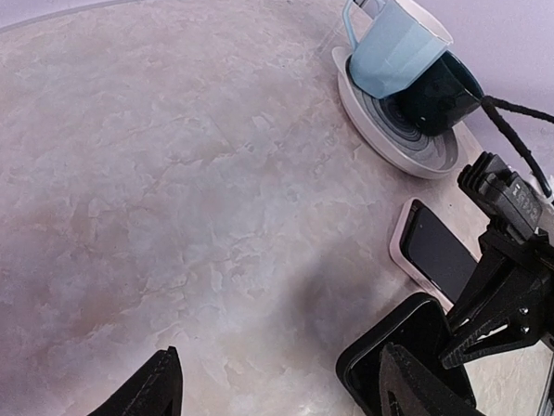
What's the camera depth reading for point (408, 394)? approximately 7.0 centimetres
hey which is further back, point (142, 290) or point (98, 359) point (142, 290)
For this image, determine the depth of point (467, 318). approximately 18.1 centimetres
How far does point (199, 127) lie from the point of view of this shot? approximately 24.7 centimetres
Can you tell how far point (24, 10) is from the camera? approximately 22.1 centimetres
